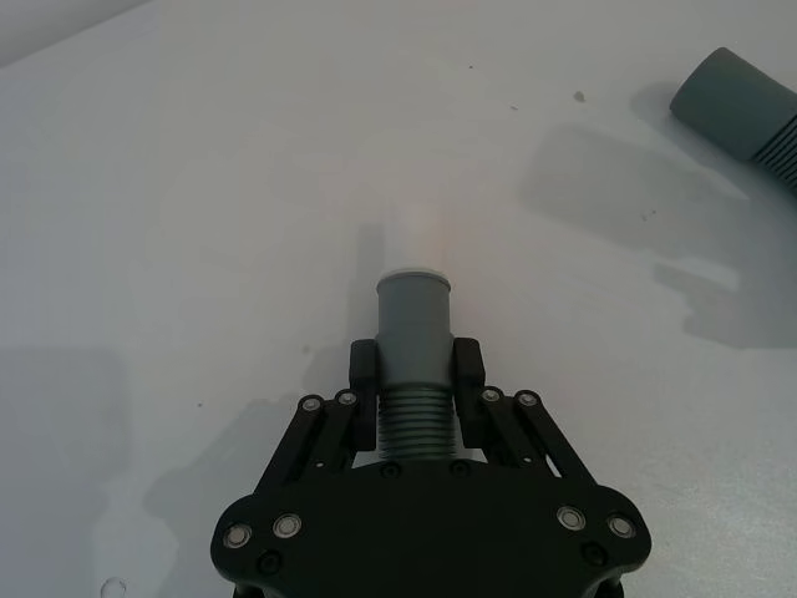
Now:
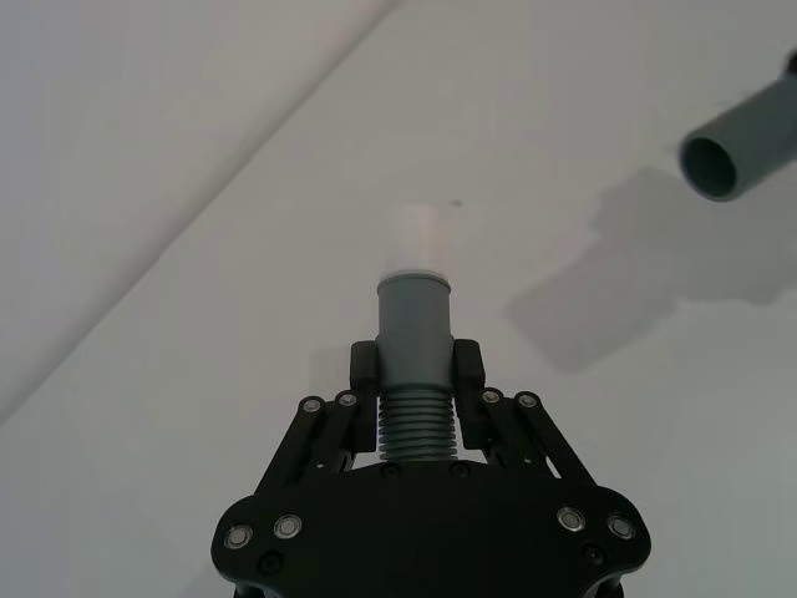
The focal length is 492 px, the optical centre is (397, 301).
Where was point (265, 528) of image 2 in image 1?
on the gripper
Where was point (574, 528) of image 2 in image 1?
on the gripper
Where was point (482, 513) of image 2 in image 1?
on the gripper
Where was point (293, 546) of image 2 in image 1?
on the gripper
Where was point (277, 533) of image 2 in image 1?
on the gripper
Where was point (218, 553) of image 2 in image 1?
on the gripper
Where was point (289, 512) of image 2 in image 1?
on the gripper
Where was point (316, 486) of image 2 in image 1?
on the gripper
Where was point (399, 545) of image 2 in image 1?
on the gripper
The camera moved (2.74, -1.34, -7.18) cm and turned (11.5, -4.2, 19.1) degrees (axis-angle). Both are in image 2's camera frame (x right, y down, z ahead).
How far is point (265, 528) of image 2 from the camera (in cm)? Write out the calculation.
Match in image 1: it moves with the camera, so can't triangulate
Depth ~ 8.9 cm
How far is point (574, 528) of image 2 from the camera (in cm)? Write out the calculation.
Match in image 1: it moves with the camera, so can't triangulate
Depth ~ 9.3 cm
